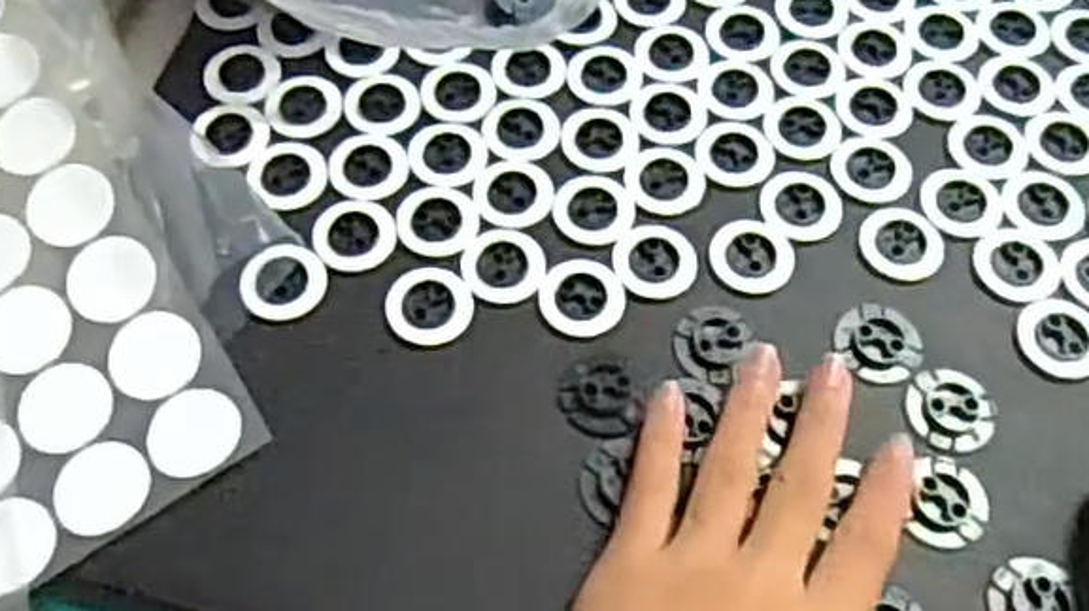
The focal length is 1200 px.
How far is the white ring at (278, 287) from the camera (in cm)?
40.2
